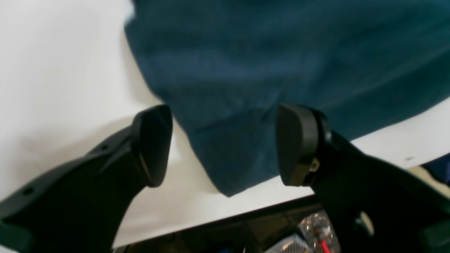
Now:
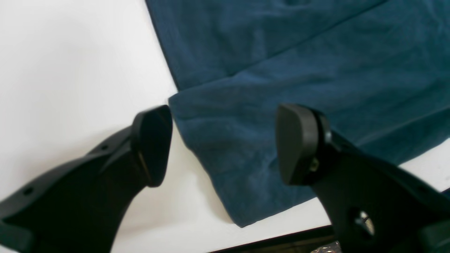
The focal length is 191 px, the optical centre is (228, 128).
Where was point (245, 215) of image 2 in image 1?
[234, 184]
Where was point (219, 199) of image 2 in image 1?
[202, 166]
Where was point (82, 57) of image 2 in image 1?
out of view
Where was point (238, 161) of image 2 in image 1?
[223, 118]
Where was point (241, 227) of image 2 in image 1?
[228, 196]
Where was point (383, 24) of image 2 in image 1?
out of view
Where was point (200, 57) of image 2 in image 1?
out of view
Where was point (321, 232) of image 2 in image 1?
hidden
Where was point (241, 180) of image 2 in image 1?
[227, 142]
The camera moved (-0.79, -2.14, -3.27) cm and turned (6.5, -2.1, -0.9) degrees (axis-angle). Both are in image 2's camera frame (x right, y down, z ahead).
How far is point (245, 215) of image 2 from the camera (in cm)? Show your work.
Match in image 1: (234, 184)
Lens distortion: small
With the camera's turn undone = (234, 184) rotated by (-6.5, 2.1, 0.9) degrees = (240, 209)
Disparity in y = 209 - 215 = -6 px, too small to triangulate
Estimated depth ≈ 19.0 cm
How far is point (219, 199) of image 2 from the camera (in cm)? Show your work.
Match in image 1: (202, 166)
Lens distortion: small
With the camera's turn undone = (202, 166) rotated by (-6.5, 2.1, 0.9) degrees = (208, 189)
Disparity in x = 208 - 219 = -11 px
Pixels from centre = 208 - 228 = -20 px
Depth = (focal length * move right - pixels from centre * move ahead) / disparity = (191 * (-0.79) - (-20) * (-3.27)) / (-11) = (-150.89 - 65.4) / (-11) = -216.29 / (-11) = 19.7 cm
